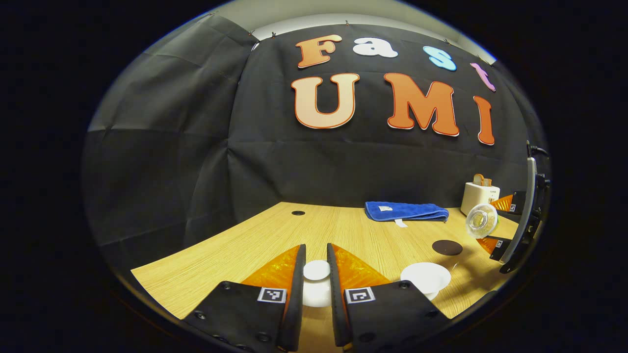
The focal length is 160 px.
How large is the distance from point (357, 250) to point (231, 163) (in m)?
0.676

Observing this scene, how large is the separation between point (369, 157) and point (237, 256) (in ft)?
2.033

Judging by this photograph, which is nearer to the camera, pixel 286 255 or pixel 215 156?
pixel 286 255

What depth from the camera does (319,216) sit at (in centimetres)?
61.3

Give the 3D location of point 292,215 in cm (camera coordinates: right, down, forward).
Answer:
(-8.8, 16.2, 60.3)

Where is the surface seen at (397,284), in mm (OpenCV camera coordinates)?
(48, 69, 62)

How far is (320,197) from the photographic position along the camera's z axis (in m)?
0.738

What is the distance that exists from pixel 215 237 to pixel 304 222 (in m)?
0.309

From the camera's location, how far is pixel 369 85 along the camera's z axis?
55.5 centimetres

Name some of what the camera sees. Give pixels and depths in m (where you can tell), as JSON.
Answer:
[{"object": "wooden table", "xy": [245, 245], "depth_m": 0.335}, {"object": "folded blue towel", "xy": [406, 211], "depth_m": 0.551}, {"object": "white teacup lid", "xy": [316, 290], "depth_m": 0.080}, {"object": "dark round coaster", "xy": [447, 247]}, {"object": "white boxy appliance", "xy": [478, 196]}]

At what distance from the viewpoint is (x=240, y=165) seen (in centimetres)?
69.8

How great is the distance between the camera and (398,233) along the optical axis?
0.431 metres

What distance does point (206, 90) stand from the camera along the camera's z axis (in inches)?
17.40

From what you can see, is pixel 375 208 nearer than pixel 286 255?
No

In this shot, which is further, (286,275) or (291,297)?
(286,275)

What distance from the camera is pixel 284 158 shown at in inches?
28.53

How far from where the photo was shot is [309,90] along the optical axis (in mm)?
637

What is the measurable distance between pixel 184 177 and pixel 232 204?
0.319 meters
